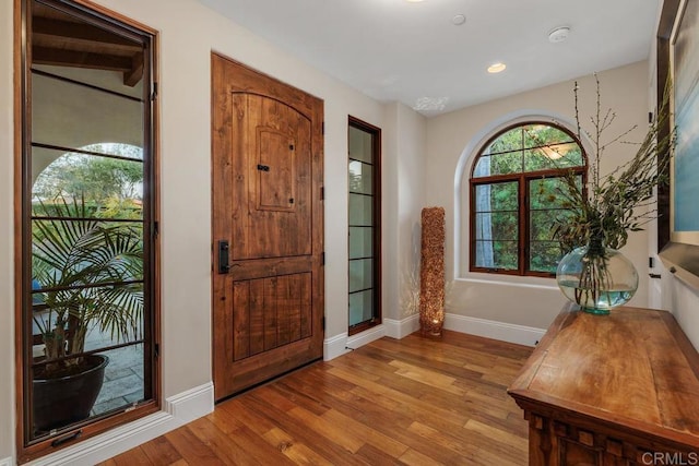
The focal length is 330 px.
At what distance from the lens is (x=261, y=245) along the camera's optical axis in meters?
2.61

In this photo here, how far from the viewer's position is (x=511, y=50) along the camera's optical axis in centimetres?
268

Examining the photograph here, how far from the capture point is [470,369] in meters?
2.88

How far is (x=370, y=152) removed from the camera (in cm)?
381

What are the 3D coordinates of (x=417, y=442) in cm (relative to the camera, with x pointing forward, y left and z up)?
(189, -40, -122)

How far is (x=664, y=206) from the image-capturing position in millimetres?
1635

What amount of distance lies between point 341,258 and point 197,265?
1445 mm

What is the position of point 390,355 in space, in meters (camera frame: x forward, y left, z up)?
(3.23, -0.41, -1.21)

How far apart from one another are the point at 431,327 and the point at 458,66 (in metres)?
2.72

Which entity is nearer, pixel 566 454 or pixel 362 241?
pixel 566 454

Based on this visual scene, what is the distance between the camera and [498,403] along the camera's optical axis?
231 centimetres

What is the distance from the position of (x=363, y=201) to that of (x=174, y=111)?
2.13 meters

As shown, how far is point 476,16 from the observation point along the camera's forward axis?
226 centimetres

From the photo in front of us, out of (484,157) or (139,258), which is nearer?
(139,258)

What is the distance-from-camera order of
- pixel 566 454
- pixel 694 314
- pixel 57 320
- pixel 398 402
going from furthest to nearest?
pixel 398 402 → pixel 57 320 → pixel 694 314 → pixel 566 454

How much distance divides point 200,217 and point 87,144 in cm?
70

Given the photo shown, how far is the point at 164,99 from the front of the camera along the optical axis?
6.57 ft

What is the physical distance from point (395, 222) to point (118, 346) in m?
2.74

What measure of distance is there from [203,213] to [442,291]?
2.76 metres

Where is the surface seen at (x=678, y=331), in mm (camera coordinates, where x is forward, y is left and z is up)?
(1311, -1320, -394)

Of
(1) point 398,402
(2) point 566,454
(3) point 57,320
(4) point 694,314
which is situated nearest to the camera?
(2) point 566,454

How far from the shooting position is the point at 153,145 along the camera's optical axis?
6.50ft

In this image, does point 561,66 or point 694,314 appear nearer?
point 694,314
